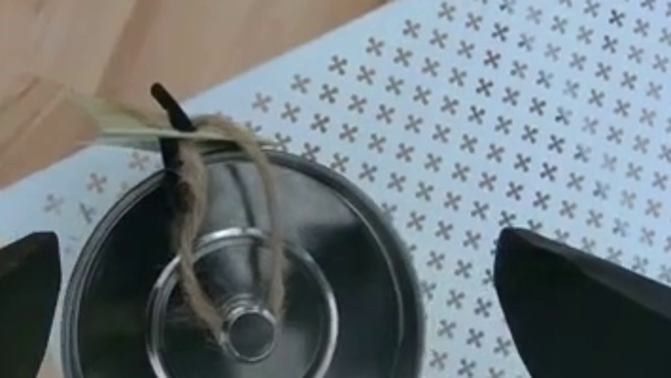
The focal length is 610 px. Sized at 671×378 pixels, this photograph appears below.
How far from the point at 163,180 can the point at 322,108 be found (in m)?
0.113

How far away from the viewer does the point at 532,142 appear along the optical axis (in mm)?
251

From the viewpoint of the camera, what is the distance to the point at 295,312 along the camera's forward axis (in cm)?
13.3

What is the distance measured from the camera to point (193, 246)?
0.122m

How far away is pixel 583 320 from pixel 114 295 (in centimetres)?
8.3

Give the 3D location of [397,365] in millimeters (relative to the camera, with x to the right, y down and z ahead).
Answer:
(12, 37, 138)

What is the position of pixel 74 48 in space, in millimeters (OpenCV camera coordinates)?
(-147, -80, 325)

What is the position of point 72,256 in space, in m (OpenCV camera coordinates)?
(-0.088, 0.023, 0.197)

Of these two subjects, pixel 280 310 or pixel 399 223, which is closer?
pixel 280 310

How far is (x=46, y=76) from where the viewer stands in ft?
1.050

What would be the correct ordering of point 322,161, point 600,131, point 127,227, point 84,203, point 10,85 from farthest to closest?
1. point 10,85
2. point 600,131
3. point 322,161
4. point 84,203
5. point 127,227

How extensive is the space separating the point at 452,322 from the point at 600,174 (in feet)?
0.271

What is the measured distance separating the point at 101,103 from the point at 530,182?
223mm

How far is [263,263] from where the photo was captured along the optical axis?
127 millimetres

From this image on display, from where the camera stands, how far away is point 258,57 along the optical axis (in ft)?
1.167

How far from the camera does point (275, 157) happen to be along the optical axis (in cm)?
12.9

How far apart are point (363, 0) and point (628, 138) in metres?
0.177

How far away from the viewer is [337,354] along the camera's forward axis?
13.6cm

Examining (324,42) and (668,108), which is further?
(668,108)

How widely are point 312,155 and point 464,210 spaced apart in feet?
0.200

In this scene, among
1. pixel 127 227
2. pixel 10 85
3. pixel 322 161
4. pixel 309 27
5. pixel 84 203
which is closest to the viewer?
pixel 127 227

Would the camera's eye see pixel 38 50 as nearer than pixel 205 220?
No

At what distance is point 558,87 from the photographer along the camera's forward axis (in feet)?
0.836
